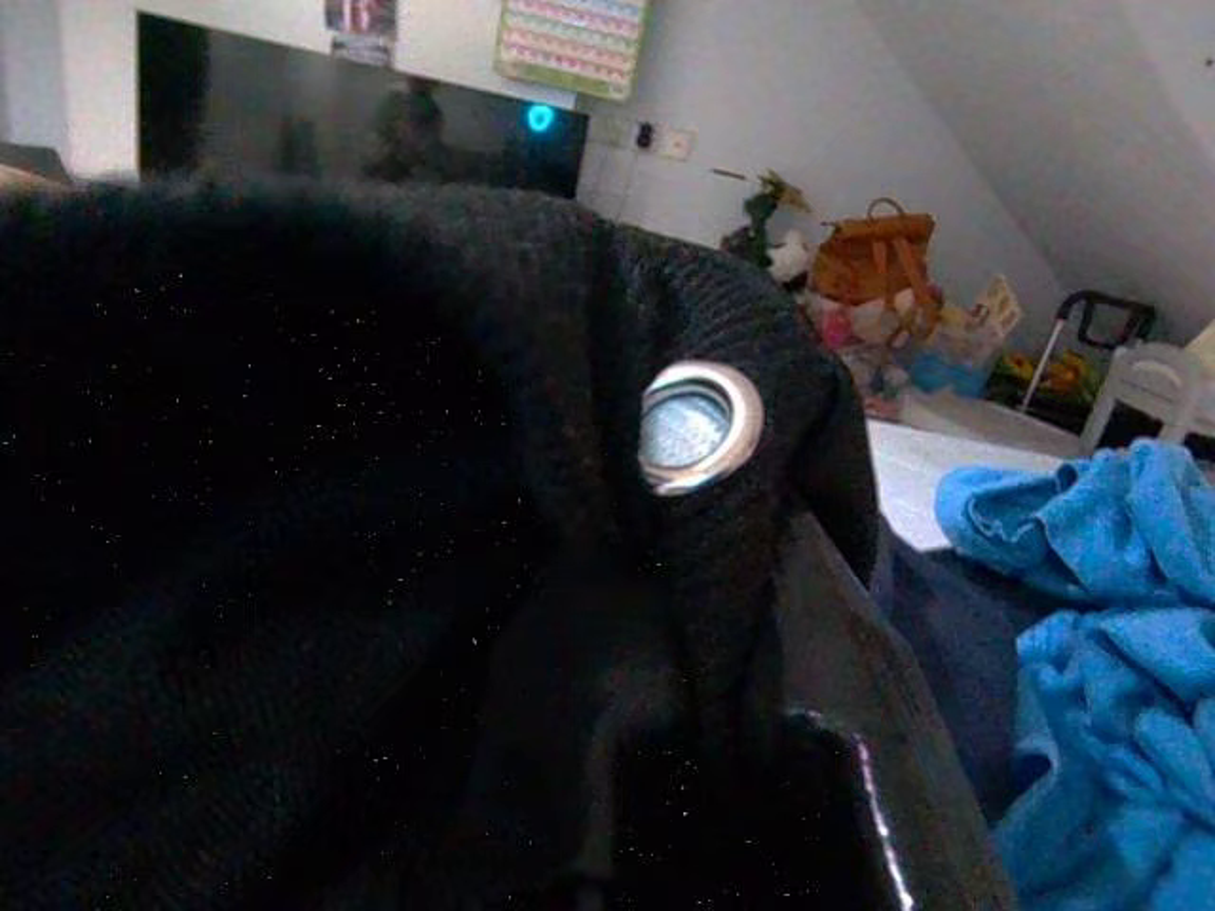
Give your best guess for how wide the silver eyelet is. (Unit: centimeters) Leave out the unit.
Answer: 1.0
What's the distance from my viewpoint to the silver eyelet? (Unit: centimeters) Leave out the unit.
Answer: 6.8
